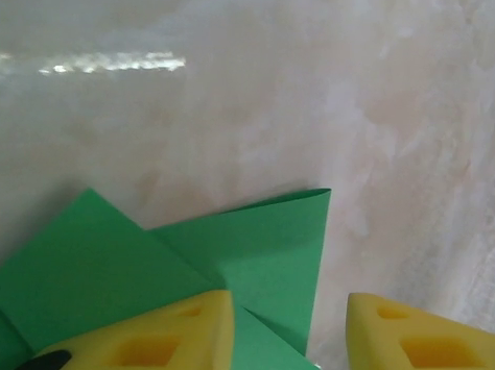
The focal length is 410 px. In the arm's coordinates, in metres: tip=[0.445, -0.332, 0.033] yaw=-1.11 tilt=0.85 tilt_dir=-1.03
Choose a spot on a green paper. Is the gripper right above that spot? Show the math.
Green paper: at (257, 250)
Going straight down, the gripper lands at: (266, 295)
Offset right in the image ~ -0.001 m
Offset up in the image ~ 0.013 m
Image right, in the arm's axes = (cos(yaw), sin(yaw)) = (cos(-1.11), sin(-1.11)) = (0.445, -0.896)
Image up, in the arm's axes = (-sin(yaw), cos(yaw)) = (0.896, 0.445)
Move = offset right * image right + offset up * image up = -0.001 * (0.445, -0.896) + 0.013 * (0.896, 0.445) = (0.011, 0.007) m
Target = tip + move = (0.445, -0.332) + (0.011, 0.007) = (0.456, -0.325) m
Distance to move = sqrt(0.011**2 + 0.007**2) = 0.013 m
Lined up (within 0.02 m)? 0.013 < 0.02, so yes
